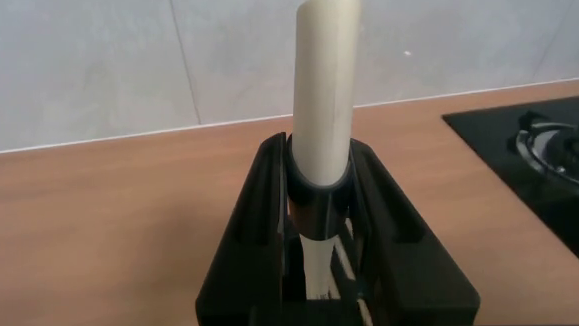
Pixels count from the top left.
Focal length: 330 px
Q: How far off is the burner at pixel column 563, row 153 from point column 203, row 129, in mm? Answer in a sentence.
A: The straight-line distance between point column 203, row 129 and the burner at pixel column 563, row 153 is 715 millimetres.
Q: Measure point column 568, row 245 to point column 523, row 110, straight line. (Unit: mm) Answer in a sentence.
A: The Euclidean distance from point column 568, row 245 to point column 523, row 110 measures 411 millimetres.
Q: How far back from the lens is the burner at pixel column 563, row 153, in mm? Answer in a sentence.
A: Along the camera's viewing axis, the burner at pixel column 563, row 153 is 620 millimetres out.
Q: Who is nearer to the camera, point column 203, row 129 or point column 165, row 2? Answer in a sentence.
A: Out of point column 203, row 129 and point column 165, row 2, closest to the camera is point column 165, row 2.
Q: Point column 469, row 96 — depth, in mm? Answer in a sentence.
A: Point column 469, row 96 lies at roughly 831 millimetres from the camera.
